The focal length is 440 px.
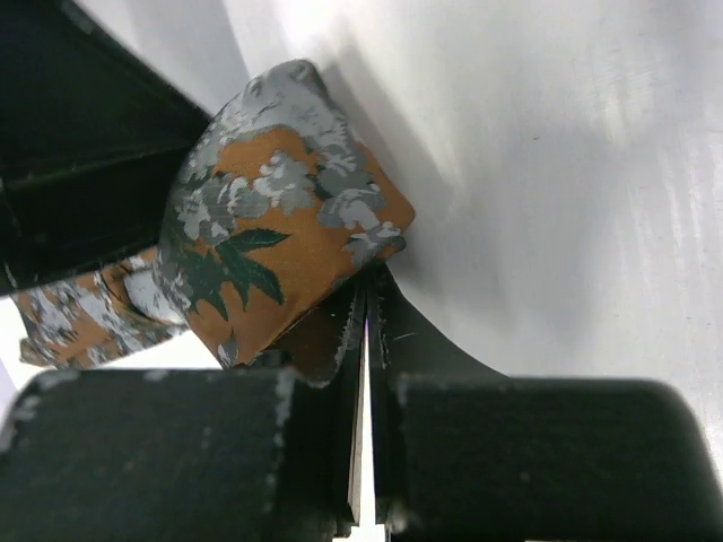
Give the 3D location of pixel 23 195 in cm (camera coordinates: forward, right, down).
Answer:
(10.0, -8.0, -2.1)

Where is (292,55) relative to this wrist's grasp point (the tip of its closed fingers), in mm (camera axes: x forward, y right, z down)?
(8, -27, -99)

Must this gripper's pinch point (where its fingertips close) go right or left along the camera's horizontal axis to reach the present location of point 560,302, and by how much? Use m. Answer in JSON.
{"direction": "right", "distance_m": 0.055}

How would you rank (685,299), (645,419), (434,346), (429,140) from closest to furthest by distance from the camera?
1. (645,419)
2. (434,346)
3. (685,299)
4. (429,140)

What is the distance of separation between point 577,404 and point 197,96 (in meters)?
0.202

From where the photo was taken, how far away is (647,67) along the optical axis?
4.01 inches

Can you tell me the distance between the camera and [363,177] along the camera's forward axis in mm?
116

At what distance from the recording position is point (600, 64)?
0.350ft

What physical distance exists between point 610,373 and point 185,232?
12.3 centimetres

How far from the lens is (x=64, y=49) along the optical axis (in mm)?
102

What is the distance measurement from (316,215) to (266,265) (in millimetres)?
18

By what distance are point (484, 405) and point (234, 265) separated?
9.4 centimetres

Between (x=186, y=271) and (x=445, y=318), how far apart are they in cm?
8.1

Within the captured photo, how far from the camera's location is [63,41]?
0.101 metres

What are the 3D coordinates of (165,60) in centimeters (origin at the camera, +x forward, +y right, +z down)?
(19.6, -9.2, -10.1)

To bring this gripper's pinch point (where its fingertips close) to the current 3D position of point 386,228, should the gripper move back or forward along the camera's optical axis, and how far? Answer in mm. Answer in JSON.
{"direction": "back", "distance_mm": 33}

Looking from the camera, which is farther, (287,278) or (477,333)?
(477,333)

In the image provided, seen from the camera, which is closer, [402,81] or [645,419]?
[645,419]

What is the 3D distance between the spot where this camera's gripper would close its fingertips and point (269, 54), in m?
0.110

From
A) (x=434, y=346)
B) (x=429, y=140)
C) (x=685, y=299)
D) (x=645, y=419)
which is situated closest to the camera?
(x=645, y=419)

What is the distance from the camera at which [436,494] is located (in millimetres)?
29

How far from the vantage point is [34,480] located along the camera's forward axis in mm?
30

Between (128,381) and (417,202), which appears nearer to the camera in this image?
(128,381)

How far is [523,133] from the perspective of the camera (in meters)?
0.120

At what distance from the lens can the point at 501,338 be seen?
136 millimetres

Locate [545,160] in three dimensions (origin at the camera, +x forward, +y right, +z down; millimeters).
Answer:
(119, 48, -33)

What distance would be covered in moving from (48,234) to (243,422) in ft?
0.338
